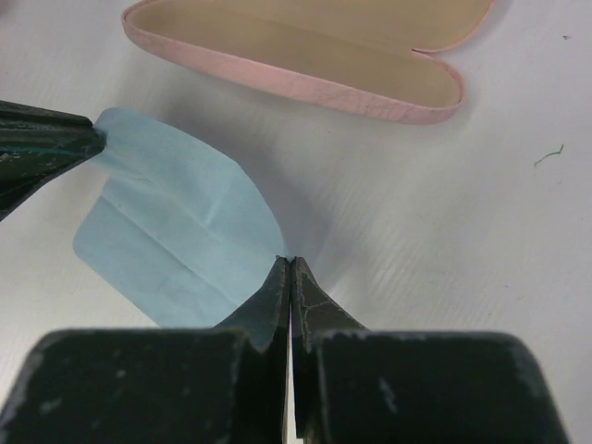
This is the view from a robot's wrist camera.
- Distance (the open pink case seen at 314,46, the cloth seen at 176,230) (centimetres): 12.6
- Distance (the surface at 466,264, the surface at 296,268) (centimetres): 11.5
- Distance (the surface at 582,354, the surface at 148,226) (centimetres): 25.1
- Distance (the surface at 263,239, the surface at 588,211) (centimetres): 16.8
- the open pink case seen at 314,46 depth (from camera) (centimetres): 18.9
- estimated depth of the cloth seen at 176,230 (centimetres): 20.8
